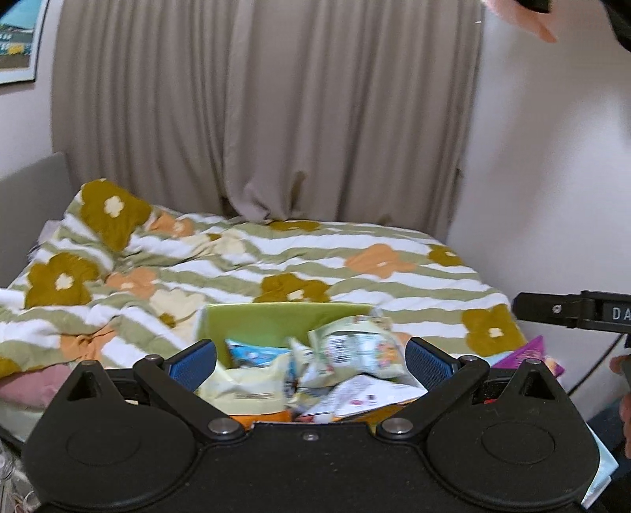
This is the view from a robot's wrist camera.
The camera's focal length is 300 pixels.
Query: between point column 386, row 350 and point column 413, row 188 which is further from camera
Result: point column 413, row 188
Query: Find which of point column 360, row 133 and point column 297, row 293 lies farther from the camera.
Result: point column 360, row 133
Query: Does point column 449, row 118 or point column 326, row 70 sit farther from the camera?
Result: point column 449, row 118
